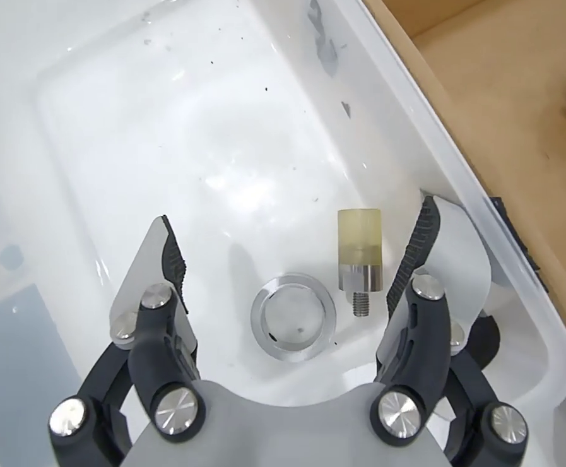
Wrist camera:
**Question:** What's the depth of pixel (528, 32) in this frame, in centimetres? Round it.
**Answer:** ~18cm.

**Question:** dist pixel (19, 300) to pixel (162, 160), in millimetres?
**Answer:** ~131mm.

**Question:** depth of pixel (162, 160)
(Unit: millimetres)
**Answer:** ~205mm.

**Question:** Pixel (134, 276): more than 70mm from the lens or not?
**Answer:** Yes.

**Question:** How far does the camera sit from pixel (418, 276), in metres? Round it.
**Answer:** ~0.09m.

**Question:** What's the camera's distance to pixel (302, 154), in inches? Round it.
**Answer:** ~8in.

